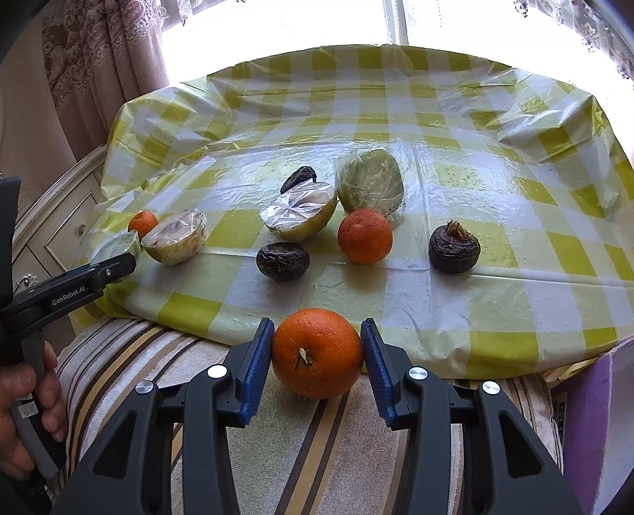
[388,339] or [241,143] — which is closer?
[388,339]

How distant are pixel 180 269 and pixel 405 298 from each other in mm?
193

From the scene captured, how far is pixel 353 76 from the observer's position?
1.564ft

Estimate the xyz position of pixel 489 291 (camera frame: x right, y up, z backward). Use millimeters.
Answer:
(122, -24, -145)

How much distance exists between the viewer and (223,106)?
0.505 meters

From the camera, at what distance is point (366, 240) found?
15.9 centimetres

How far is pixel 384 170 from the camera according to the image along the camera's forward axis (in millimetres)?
188

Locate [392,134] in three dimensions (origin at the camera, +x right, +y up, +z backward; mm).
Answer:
(121, 199, -355)

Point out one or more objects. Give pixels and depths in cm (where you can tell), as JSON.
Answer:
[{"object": "striped cushion", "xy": [315, 448], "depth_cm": 9.1}, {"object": "large orange", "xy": [317, 353], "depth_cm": 9.7}, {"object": "purple box", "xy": [600, 420]}]

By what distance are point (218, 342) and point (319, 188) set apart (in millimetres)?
141

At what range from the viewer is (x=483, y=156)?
0.930ft

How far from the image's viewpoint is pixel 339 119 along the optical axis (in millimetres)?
444

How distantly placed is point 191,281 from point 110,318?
0.117 meters

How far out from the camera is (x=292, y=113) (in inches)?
19.17

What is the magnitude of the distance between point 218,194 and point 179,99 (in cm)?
36.9

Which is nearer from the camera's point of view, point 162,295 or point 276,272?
point 276,272

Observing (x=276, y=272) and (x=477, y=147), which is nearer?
(x=276, y=272)

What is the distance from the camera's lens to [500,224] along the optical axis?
0.187 m
